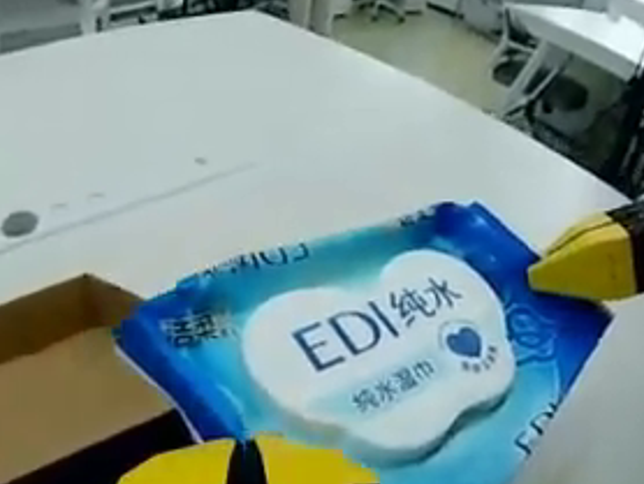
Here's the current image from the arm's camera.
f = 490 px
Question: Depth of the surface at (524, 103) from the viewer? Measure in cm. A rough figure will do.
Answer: 216

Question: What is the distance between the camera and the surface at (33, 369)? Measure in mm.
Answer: 272

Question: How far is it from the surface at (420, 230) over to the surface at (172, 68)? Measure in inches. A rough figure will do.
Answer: 26

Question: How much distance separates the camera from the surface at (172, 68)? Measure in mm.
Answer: 744

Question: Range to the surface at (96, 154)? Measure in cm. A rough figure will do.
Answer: 52

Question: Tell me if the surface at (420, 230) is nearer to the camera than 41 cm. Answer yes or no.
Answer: yes

